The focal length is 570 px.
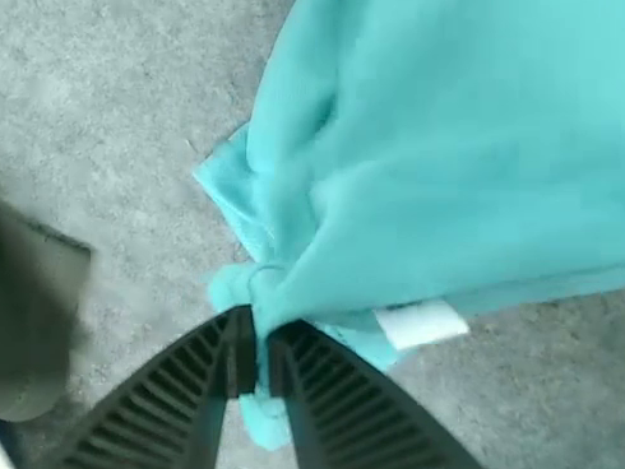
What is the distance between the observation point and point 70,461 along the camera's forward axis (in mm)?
82

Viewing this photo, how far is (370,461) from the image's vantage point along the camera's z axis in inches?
3.41

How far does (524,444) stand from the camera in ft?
0.731

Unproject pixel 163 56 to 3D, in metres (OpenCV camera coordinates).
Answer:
(-0.056, -0.067, 0.215)

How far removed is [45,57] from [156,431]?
0.594ft

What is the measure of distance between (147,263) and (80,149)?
0.170ft

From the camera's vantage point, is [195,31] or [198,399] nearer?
[198,399]

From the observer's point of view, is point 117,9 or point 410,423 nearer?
point 410,423

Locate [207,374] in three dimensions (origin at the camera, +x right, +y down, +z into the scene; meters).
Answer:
(-0.019, 0.026, 0.106)

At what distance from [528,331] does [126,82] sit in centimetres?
17.8

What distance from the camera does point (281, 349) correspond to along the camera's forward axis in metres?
0.120

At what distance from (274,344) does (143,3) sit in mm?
153

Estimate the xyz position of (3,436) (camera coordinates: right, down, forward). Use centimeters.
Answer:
(-13.4, 8.7, 24.7)

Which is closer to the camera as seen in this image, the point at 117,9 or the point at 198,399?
the point at 198,399

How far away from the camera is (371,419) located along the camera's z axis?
0.313ft

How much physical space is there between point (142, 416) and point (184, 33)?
160mm

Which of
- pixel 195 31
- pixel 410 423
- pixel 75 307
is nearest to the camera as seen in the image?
pixel 410 423

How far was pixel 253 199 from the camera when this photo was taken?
0.663ft

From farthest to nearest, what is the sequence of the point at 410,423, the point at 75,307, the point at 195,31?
the point at 75,307
the point at 195,31
the point at 410,423

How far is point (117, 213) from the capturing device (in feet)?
0.743

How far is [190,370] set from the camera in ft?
0.354

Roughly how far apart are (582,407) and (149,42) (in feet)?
0.694

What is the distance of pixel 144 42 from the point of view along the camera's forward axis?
0.215m
